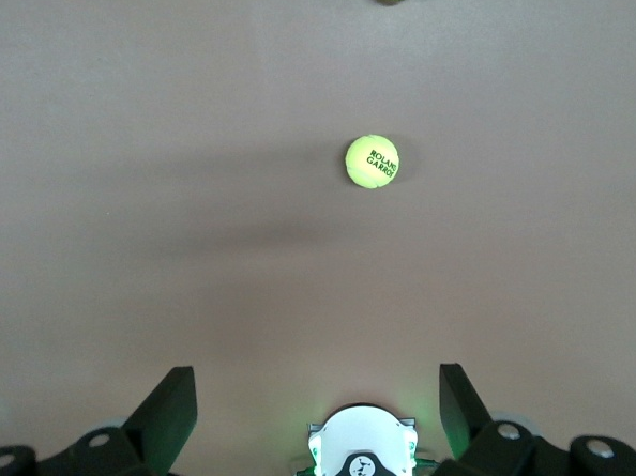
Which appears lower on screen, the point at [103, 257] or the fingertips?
the fingertips
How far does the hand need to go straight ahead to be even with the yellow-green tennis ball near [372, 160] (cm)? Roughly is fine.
36
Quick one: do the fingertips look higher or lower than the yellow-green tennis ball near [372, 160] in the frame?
lower
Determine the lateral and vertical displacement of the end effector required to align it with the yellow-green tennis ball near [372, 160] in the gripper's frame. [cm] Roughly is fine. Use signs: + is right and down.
[5, -9]
